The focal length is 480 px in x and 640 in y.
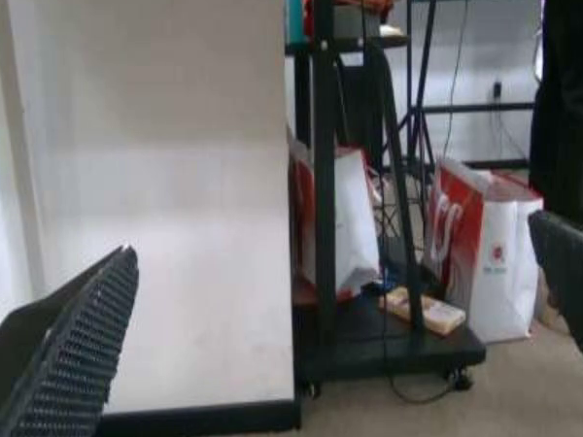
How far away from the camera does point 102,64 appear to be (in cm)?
77.7

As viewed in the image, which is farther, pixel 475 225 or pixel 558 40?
pixel 558 40

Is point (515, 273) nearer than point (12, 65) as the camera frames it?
No

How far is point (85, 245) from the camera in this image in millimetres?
834

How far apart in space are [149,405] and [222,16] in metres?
0.56

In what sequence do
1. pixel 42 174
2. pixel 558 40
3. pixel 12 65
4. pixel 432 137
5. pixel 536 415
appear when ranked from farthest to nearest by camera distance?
pixel 432 137, pixel 558 40, pixel 536 415, pixel 42 174, pixel 12 65

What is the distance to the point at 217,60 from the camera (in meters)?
0.79

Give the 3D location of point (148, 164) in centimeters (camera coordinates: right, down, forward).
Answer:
(-24.6, -6.9, 81.5)

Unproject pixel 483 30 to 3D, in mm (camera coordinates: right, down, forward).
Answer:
(1180, -863, 2860)

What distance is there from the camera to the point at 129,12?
764 millimetres

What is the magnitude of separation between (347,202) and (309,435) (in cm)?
39.8

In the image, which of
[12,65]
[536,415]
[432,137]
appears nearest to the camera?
[12,65]

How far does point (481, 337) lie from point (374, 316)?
280 millimetres

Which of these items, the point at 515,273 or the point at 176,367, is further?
the point at 515,273

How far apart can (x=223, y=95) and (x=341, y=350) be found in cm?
48.1

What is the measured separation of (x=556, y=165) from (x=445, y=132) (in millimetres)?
1628

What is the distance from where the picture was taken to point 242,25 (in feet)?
2.57

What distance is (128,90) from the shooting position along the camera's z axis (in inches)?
31.05

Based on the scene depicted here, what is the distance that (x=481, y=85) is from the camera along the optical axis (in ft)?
9.63

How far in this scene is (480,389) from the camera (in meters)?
1.03

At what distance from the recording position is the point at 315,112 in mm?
946

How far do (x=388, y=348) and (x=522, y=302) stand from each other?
1.303 feet

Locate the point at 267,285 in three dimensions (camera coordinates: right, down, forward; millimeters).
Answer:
(-42, 93, 877)
